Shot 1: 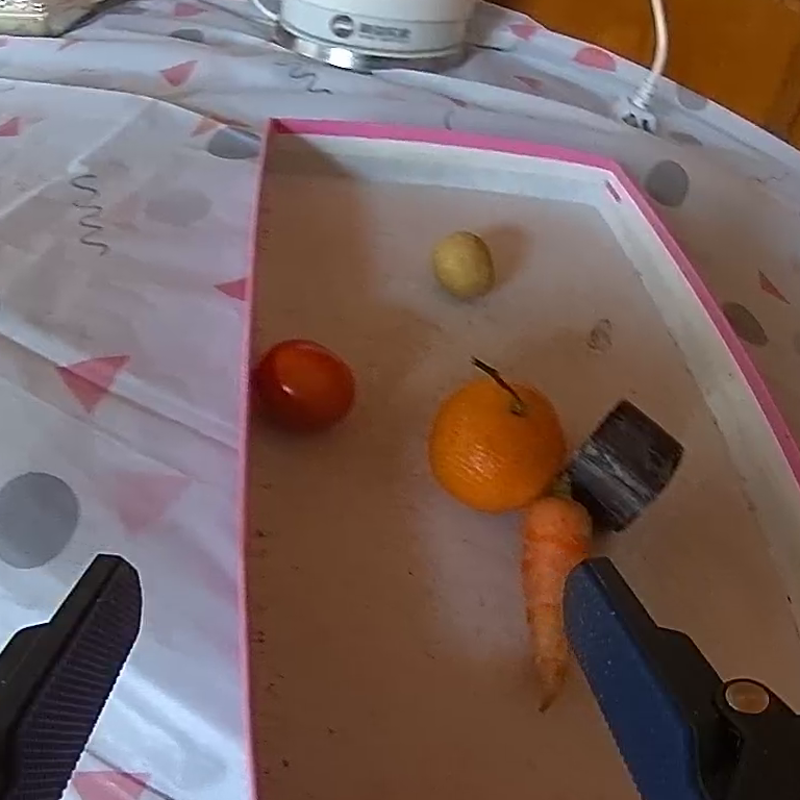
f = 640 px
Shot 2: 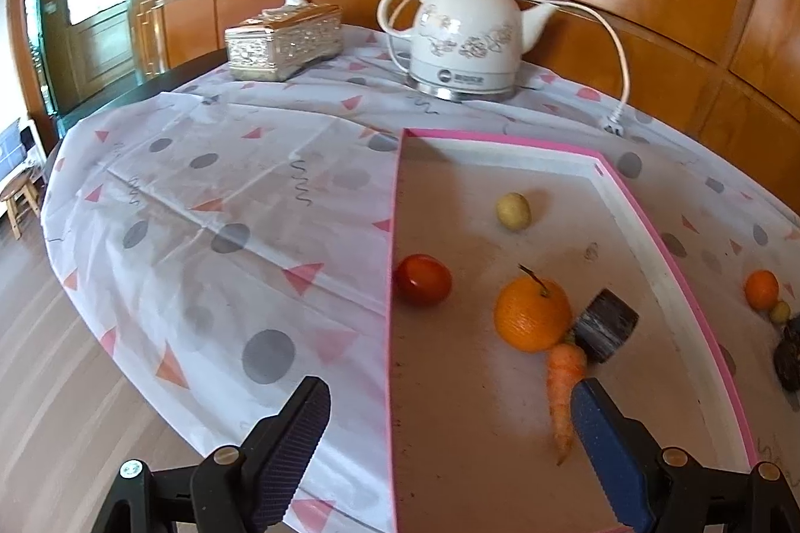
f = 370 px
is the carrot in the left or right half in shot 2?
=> right
